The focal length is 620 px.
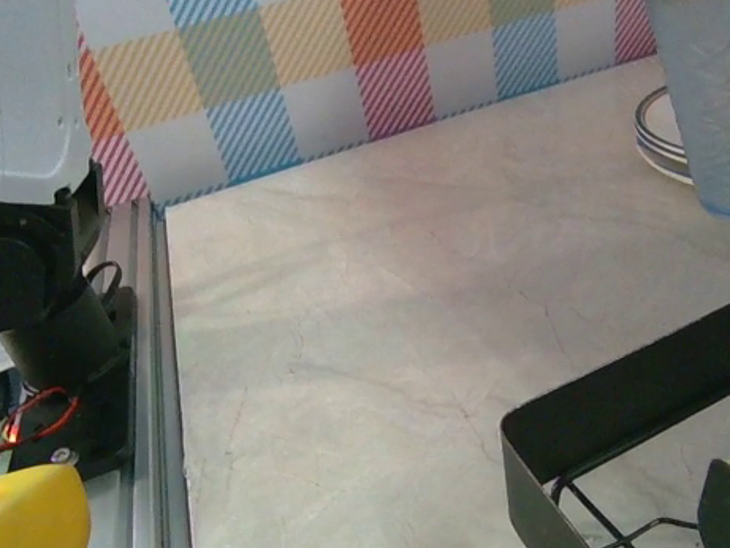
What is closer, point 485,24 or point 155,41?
point 155,41

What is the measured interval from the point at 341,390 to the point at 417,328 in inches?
2.66

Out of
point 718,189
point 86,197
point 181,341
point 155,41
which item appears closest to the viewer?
point 718,189

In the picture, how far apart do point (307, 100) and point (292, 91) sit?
2.1 cm

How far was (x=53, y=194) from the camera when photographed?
13.40 inches

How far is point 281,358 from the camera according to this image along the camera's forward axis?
408 mm

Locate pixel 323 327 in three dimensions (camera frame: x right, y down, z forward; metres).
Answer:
(-0.028, 0.036, 0.427)

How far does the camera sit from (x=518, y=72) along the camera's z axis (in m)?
0.771

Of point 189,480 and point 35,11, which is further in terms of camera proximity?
point 189,480

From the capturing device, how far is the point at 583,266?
0.421 m

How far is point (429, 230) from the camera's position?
0.506 m

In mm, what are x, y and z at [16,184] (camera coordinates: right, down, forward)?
(-184, -47, 332)

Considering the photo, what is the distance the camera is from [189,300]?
1.632 ft

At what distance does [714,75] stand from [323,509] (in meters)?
0.284

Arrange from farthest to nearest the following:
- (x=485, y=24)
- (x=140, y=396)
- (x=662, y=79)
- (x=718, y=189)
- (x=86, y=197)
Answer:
1. (x=485, y=24)
2. (x=662, y=79)
3. (x=140, y=396)
4. (x=86, y=197)
5. (x=718, y=189)

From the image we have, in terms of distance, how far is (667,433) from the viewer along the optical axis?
0.295 m

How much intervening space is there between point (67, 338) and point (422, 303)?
0.745 ft

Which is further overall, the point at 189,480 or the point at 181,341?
the point at 181,341

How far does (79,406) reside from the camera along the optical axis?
393mm

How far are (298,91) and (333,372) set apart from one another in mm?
415

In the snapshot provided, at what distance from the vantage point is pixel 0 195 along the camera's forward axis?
0.332m

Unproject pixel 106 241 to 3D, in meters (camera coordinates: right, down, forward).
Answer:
(-0.256, -0.032, 0.625)

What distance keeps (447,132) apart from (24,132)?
1.477 ft
